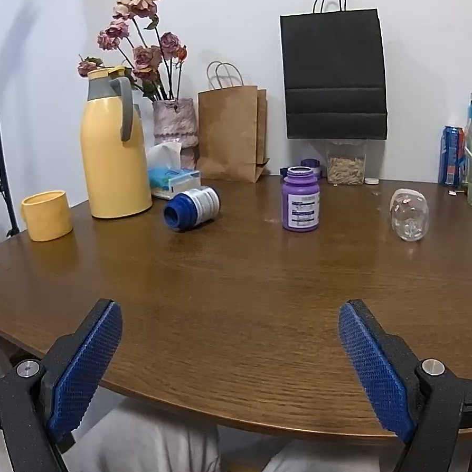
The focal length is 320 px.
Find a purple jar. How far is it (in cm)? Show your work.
Pixel: (301, 191)
Opposite edges: (300, 166), (300, 230)
Apparent span = 230 − 166 = 64 px
Actual span ≈ 10.5 cm
Depth = focal length × actual span / apparent span = 320 × 10.5 / 64 = 52.5 cm
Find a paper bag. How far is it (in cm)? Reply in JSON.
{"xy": [230, 112], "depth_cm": 87.2}
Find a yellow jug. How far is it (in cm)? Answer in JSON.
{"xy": [110, 129], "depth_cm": 58.5}
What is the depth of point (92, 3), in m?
0.959
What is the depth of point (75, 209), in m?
0.726
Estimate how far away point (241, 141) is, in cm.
87.0
